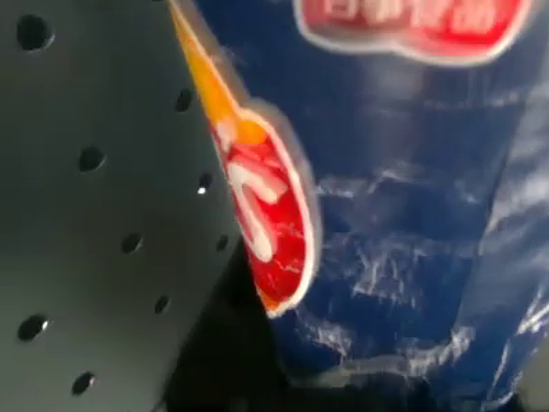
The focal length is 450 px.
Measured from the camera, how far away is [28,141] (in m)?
0.069

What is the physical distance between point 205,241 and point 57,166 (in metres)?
0.048

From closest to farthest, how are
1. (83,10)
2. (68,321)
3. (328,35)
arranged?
(328,35)
(83,10)
(68,321)

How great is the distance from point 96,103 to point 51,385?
54 millimetres

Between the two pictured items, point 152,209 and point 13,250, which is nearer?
point 13,250

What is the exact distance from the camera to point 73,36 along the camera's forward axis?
0.068 metres

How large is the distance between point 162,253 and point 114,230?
0.017m

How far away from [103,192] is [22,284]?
0.061ft

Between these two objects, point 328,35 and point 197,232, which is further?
point 197,232

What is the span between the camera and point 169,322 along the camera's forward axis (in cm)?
11.7

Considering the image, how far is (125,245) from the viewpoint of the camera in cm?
9.4

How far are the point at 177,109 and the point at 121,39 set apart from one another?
0.019 metres

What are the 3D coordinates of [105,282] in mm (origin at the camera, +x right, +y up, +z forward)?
(-32, -15, 93)

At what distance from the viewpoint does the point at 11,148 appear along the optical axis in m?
0.068

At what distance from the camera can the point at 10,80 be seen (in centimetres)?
6.4

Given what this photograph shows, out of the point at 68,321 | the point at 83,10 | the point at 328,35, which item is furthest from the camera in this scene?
the point at 68,321

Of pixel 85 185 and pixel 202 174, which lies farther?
pixel 202 174

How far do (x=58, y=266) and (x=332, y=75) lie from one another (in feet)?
0.205

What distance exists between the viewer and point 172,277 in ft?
0.364

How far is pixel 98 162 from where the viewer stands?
0.265 ft

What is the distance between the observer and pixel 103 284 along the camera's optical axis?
3.66 inches

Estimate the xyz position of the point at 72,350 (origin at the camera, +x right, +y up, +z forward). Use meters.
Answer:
(-0.038, -0.028, 0.093)

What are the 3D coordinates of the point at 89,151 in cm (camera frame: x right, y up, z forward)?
(-3.0, 0.9, 7.8)
